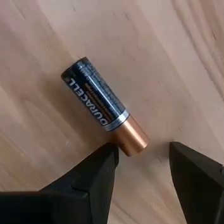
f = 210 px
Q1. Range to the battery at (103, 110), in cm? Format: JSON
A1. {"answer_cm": 9}

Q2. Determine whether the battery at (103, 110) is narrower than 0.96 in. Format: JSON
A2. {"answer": true}

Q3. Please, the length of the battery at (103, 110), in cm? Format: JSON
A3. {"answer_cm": 5}

